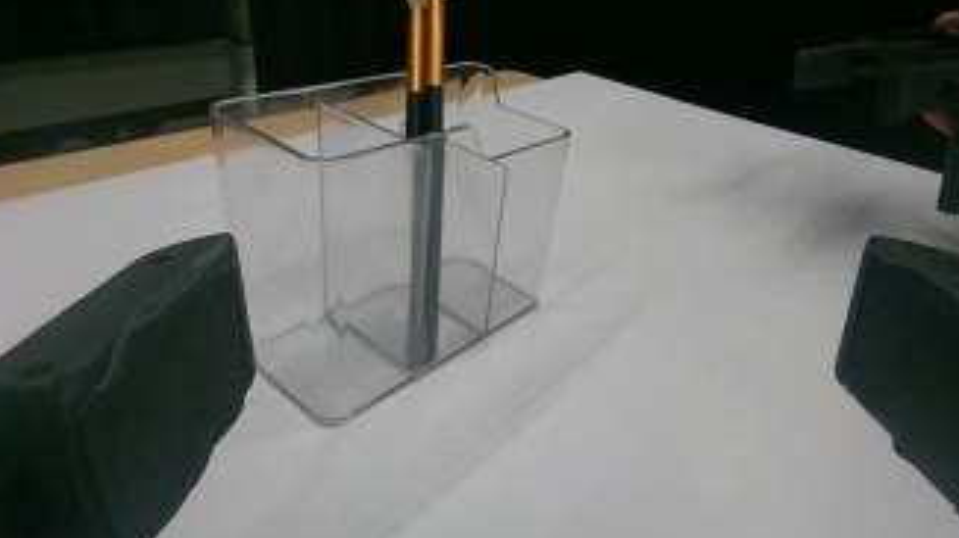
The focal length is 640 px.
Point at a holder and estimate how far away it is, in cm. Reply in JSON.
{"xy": [389, 224], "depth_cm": 20.4}
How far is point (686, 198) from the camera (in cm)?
45.0
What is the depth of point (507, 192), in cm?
24.7
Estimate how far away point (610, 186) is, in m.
0.45
